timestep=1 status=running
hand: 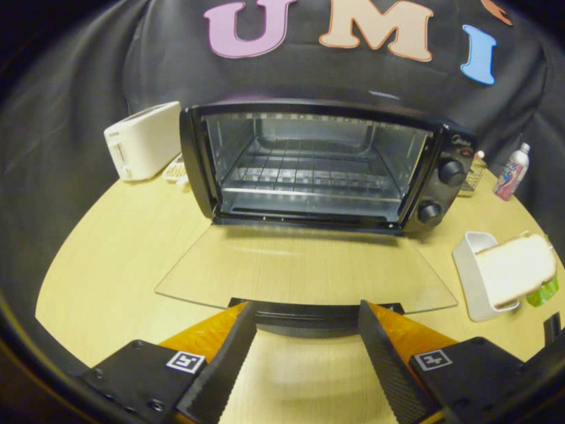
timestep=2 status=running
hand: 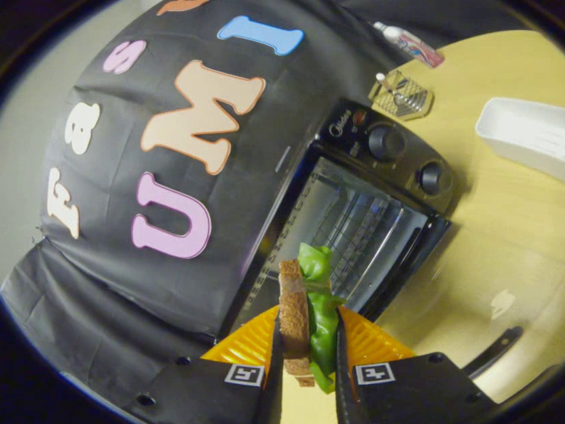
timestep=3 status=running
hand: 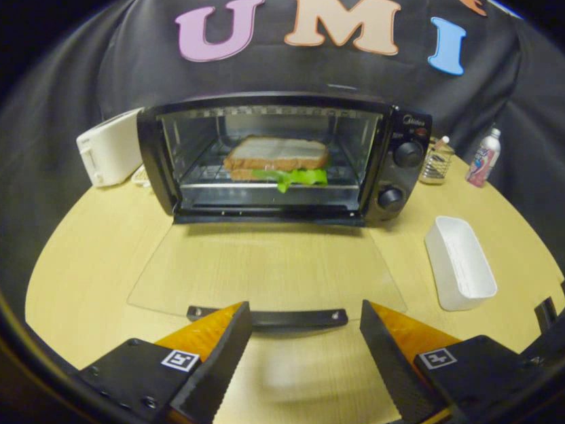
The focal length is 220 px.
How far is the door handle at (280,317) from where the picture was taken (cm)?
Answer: 16 centimeters
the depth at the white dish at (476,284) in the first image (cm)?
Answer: 18 centimeters
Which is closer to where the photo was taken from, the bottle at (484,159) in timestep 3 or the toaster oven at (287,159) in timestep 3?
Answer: the toaster oven
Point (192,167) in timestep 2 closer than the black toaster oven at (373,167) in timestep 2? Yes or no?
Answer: no
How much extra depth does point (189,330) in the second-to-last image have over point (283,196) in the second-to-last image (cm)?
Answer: 58 centimeters
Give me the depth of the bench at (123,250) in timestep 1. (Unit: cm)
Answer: 28 centimeters
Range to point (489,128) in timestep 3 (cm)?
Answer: 58 centimeters
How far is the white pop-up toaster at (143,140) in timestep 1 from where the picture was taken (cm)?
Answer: 37 centimeters
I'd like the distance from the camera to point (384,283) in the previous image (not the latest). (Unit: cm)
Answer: 22 centimeters
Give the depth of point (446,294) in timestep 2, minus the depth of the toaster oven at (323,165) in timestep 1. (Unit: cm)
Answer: -21 centimeters
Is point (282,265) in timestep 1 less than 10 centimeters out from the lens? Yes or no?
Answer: no
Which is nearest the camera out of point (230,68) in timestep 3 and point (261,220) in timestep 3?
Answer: point (261,220) in timestep 3
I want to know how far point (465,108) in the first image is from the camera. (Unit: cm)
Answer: 49 centimeters
